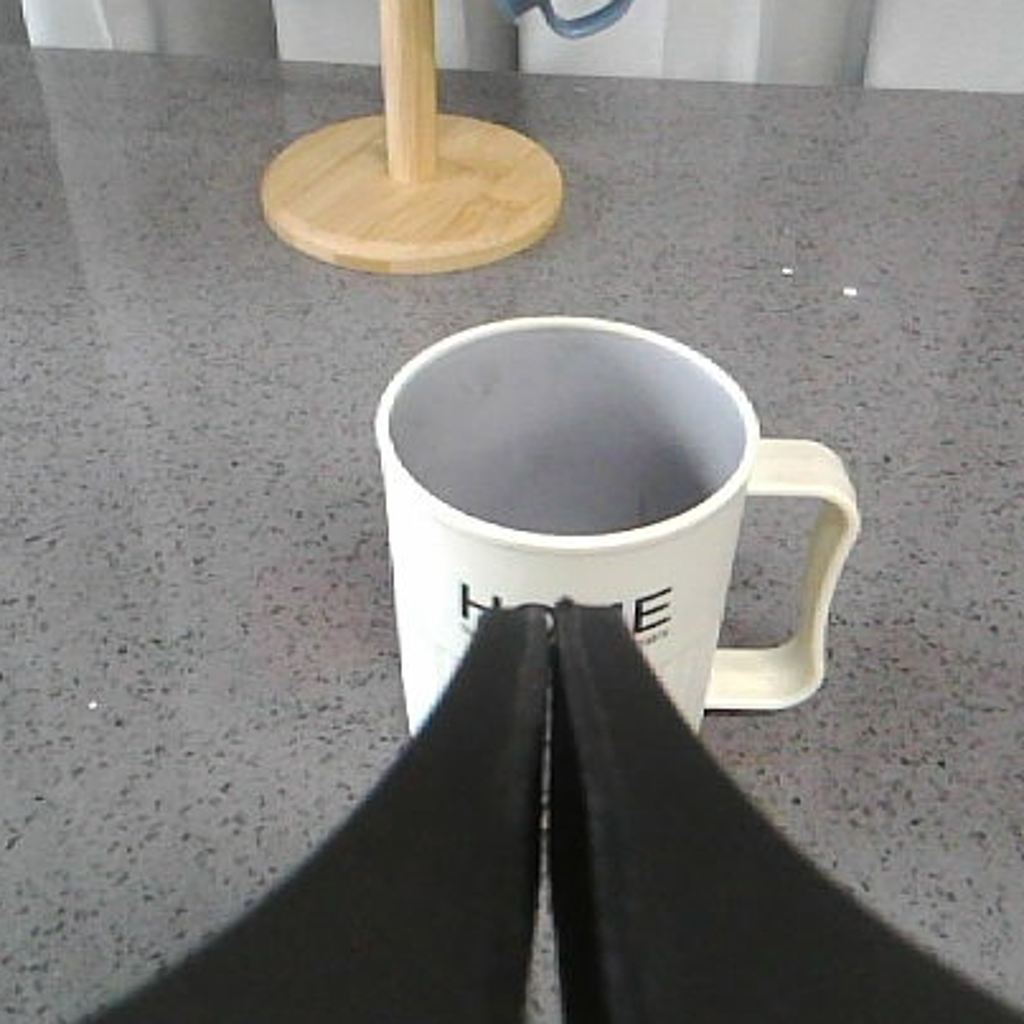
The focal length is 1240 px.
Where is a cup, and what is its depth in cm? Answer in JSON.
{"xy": [580, 461], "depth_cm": 32.5}
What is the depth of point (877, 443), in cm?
42.4
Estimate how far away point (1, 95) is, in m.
0.632
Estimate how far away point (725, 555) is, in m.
0.267
